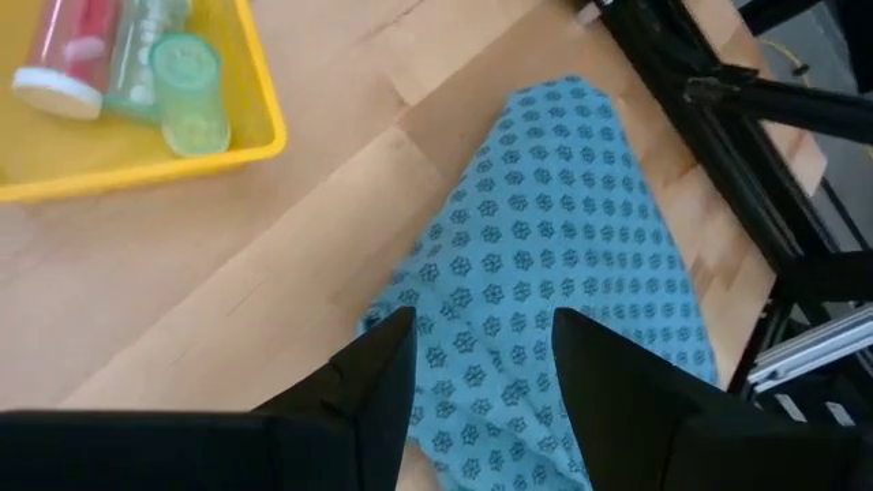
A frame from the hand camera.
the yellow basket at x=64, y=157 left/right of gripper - Left
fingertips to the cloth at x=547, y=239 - 14.4 cm
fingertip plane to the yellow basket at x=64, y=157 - 10.0 cm
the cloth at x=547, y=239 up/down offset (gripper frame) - 2.2 cm down
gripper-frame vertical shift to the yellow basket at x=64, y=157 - 2.8 cm up
